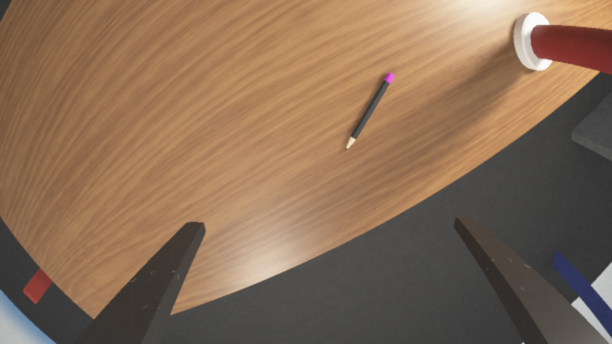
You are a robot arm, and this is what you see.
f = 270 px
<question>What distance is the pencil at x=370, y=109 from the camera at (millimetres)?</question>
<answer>Approximately 299 mm.</answer>
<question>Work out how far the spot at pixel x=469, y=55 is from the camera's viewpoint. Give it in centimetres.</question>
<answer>28.1 cm from the camera.</answer>
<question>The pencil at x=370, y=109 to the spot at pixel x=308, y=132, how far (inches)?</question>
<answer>Straight line: 3.1 in.</answer>
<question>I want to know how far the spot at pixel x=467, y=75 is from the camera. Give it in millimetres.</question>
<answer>About 293 mm from the camera.</answer>
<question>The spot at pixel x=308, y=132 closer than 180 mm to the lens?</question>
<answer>Nope.</answer>
